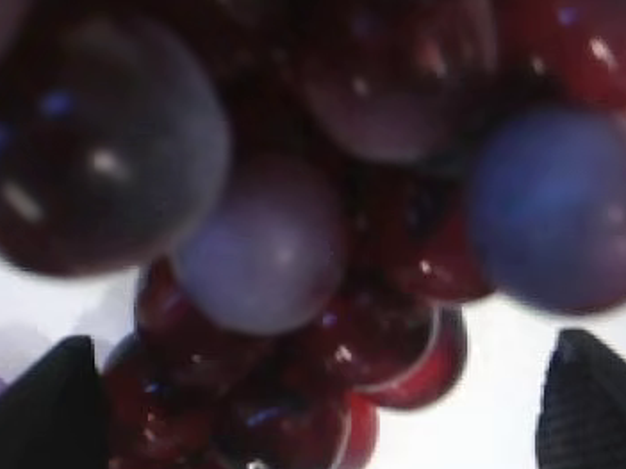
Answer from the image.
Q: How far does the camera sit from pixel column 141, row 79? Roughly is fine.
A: Approximately 2 in.
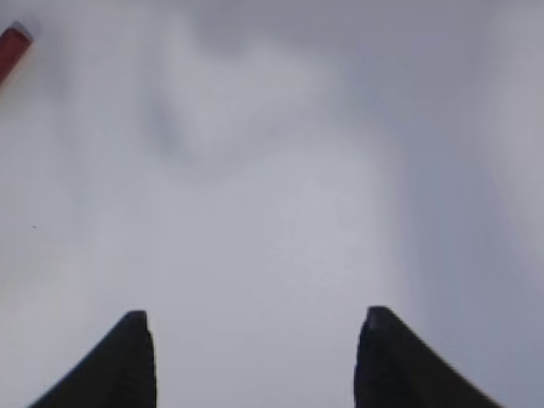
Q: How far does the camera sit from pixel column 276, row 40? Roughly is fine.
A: Approximately 11 in.
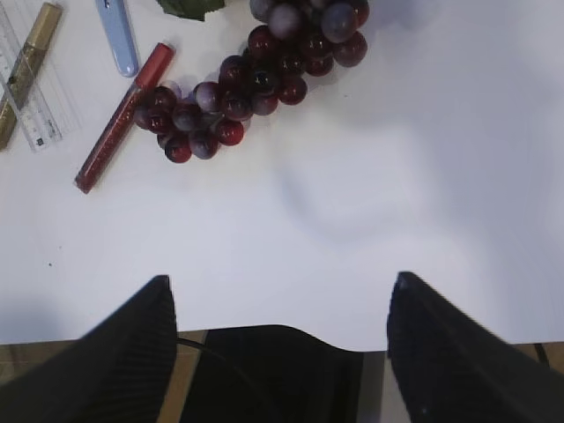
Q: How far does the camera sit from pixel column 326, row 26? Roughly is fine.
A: Approximately 8 in.
